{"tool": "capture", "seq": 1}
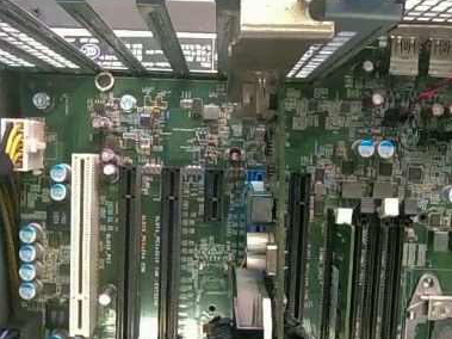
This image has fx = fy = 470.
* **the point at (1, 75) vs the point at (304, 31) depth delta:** 10.2 centimeters
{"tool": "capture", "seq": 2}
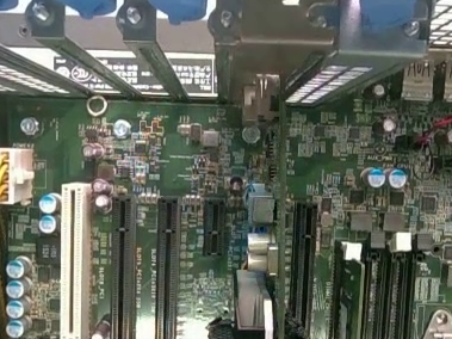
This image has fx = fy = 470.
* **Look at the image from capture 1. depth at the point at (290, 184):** 22.4 centimeters
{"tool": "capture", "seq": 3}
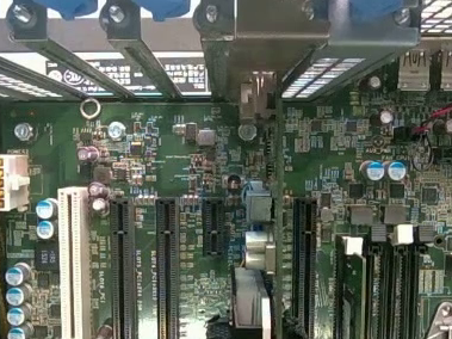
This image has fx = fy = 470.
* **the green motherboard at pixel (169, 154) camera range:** 21.1 centimeters
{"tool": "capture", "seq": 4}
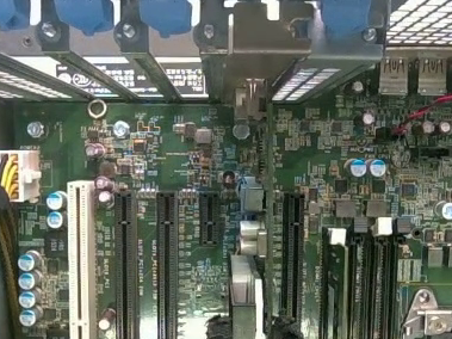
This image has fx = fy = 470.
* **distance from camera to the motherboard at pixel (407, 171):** 23.1 centimeters
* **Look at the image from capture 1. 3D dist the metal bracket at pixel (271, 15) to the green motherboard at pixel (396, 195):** 14.3 centimeters
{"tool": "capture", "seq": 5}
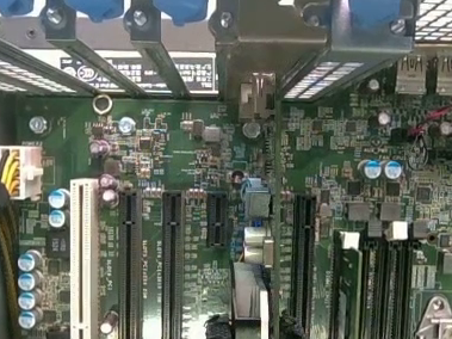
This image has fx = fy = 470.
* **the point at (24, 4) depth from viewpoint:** 10.6 centimeters
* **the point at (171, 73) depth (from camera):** 16.2 centimeters
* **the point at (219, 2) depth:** 11.1 centimeters
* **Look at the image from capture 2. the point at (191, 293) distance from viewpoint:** 21.5 centimeters
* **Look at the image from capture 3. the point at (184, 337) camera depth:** 21.3 centimeters
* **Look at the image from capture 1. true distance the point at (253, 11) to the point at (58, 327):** 18.3 centimeters
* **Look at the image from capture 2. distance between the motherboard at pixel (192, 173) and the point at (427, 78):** 10.9 centimeters
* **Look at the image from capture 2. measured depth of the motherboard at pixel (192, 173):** 21.4 centimeters
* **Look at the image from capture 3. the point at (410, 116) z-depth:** 21.0 centimeters
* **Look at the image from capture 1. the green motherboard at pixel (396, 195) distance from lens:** 23.0 centimeters
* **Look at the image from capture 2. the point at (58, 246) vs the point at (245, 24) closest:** the point at (245, 24)
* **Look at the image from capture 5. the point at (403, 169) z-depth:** 22.2 centimeters
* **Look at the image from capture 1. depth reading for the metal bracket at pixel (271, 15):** 11.7 centimeters
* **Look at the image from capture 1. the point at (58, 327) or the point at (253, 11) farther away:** the point at (58, 327)
